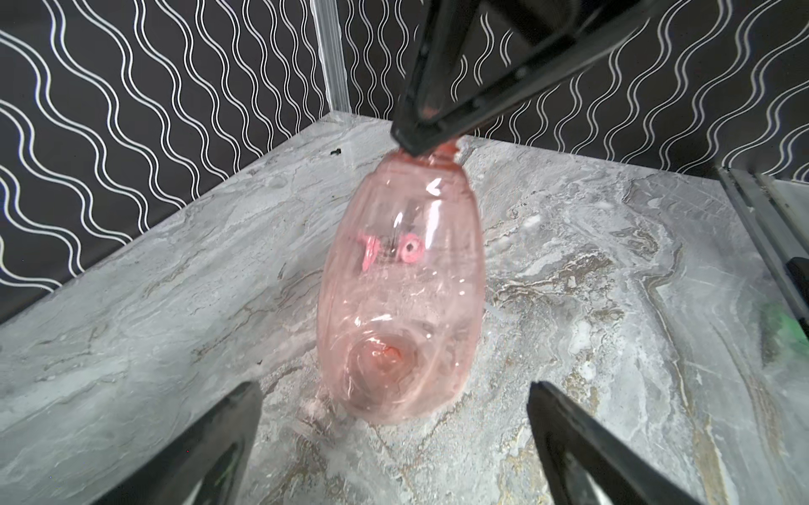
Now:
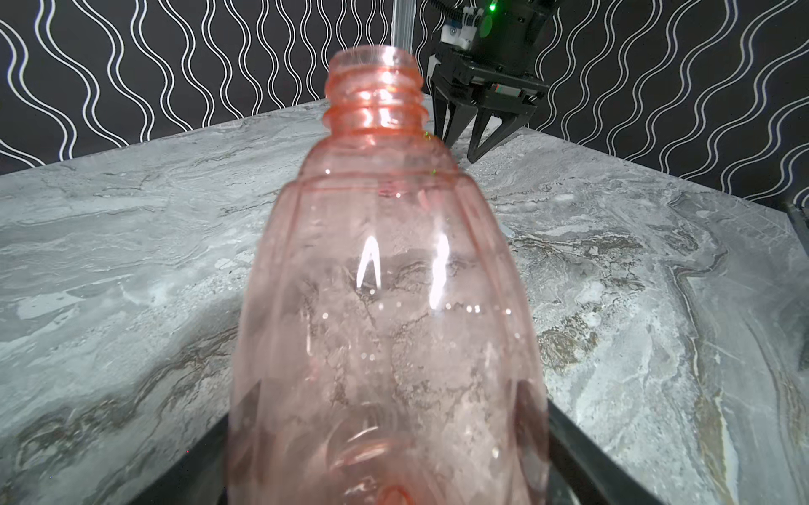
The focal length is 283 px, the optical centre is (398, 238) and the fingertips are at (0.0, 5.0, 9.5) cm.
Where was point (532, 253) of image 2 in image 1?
[519, 305]
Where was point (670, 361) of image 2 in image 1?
[662, 397]
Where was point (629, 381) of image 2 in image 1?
[634, 437]
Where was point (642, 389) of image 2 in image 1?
[647, 441]
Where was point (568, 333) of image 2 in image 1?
[571, 397]
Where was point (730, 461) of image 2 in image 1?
[732, 498]
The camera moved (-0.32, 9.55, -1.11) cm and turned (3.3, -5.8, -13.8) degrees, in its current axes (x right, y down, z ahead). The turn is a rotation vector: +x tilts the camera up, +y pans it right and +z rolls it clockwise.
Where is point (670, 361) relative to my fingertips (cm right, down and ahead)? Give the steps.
In image 1: (662, 397)
Lens distortion: small
With the camera's turn undone = (662, 397) rotated by (-3.3, 5.8, 13.8) degrees = (678, 509)
Disparity in y = 509 - 361 = 148 px
Pixels from centre = 509 - 238 = 271 px
Depth = (focal length * move down - pixels from centre * move ahead) / disparity = (283 * 9.55 - 271 * (-1.11)) / 148 = (2702.65 - (-300.81)) / 148 = 3003.46 / 148 = 20.3 cm
Right of the camera: about 19.5 cm
Down from the camera: about 8.3 cm
From the fingertips = (right, down, depth) - fingertips = (19.5, 8.3, 20.3) - (0.0, 5.0, 9.5) = (19.5, 3.3, 10.8) cm
Between the fingers? no
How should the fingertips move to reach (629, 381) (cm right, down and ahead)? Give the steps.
In image 1: (634, 437)
Lens distortion: small
With the camera's turn undone = (634, 437) rotated by (-3.3, 5.8, 13.8) degrees = (635, 545)
Disparity in y = 545 - 381 = 164 px
Pixels from centre = 545 - 238 = 307 px
Depth = (focal length * move down - pixels from centre * move ahead) / disparity = (283 * 9.55 - 307 * (-1.11)) / 164 = (2702.65 - (-340.77)) / 164 = 3043.42 / 164 = 18.6 cm
Right of the camera: about 15.2 cm
Down from the camera: about 8.8 cm
From the fingertips = (right, down, depth) - fingertips = (15.2, 8.8, 18.6) - (0.0, 5.0, 9.5) = (15.2, 3.8, 9.1) cm
Between the fingers? no
